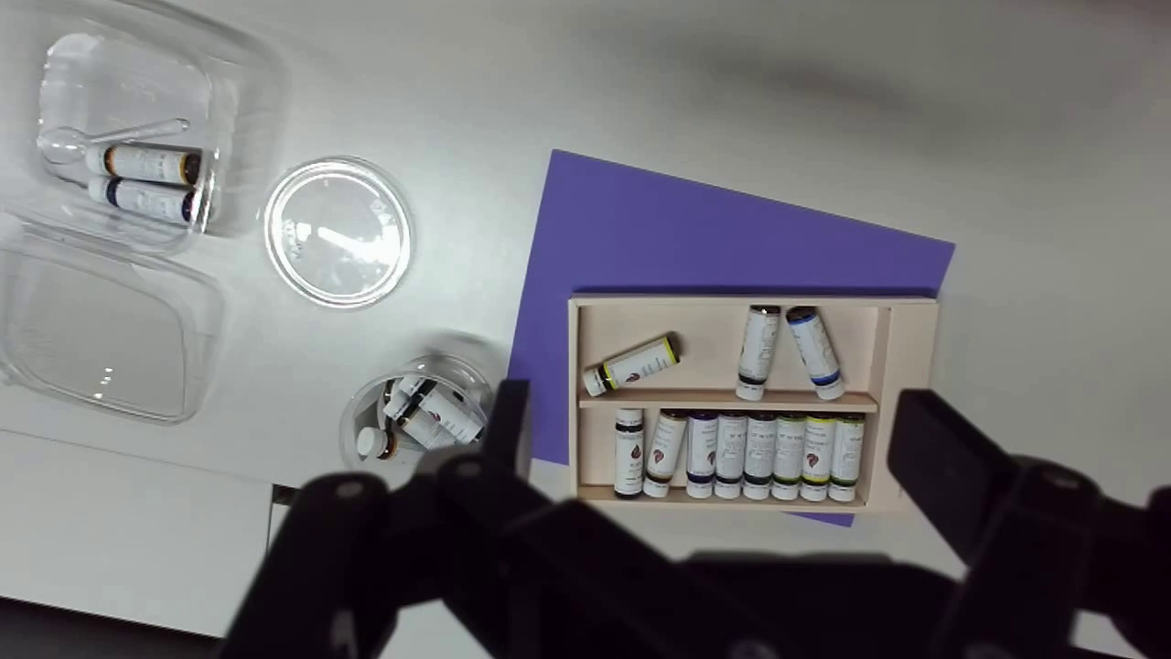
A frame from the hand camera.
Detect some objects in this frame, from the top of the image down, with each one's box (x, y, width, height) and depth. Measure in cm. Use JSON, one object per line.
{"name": "clear plastic container", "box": [0, 0, 285, 423], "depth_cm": 55.8}
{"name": "clear plastic spoon", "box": [38, 118, 152, 47], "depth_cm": 52.5}
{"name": "small labeled bottle", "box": [85, 144, 117, 42], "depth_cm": 51.1}
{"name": "purple paper sheet", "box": [509, 151, 445, 313], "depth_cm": 53.4}
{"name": "clear round lid", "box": [263, 157, 148, 151], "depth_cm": 53.5}
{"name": "small labeled bottle", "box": [88, 177, 107, 49], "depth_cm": 51.7}
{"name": "wooden box", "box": [568, 296, 370, 217], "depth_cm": 54.3}
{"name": "small labeled bottle", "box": [736, 306, 45, 95], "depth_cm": 53.2}
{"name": "small labeled bottle", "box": [786, 307, 59, 93], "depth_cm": 53.6}
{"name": "small labeled bottle", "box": [582, 333, 99, 63], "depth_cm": 53.9}
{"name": "clear plastic container", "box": [339, 353, 155, 136], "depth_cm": 56.3}
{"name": "small labeled bottle", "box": [614, 409, 30, 90], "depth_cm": 56.3}
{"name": "small labeled bottle", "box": [643, 410, 45, 88], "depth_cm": 56.0}
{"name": "small labeled bottle", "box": [686, 411, 32, 88], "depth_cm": 55.6}
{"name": "small labeled bottle", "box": [714, 411, 34, 89], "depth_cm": 55.3}
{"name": "small labeled bottle", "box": [743, 412, 34, 89], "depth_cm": 55.6}
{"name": "small labeled bottle", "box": [771, 413, 36, 88], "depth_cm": 55.3}
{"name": "small labeled bottle", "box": [800, 414, 36, 88], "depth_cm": 55.1}
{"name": "small labeled bottle", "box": [828, 414, 37, 88], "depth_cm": 56.1}
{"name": "small labeled bottle", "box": [356, 427, 40, 33], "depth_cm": 51.6}

